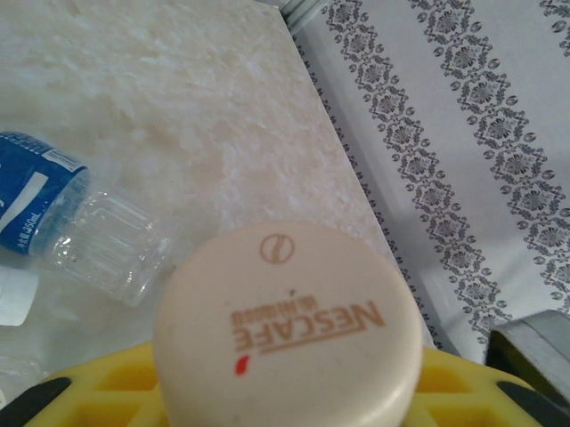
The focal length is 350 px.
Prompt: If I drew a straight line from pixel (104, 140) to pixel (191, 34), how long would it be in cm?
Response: Roughly 20.3 centimetres in a straight line.

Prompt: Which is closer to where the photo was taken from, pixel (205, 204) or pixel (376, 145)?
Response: That's pixel (205, 204).

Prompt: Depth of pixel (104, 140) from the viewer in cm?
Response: 29.7 centimetres.

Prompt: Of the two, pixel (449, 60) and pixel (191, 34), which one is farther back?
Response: It would be pixel (449, 60).

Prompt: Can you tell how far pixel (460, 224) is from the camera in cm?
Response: Roughly 58.3 centimetres from the viewpoint.

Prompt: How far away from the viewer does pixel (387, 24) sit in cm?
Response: Close to 57.3 centimetres.

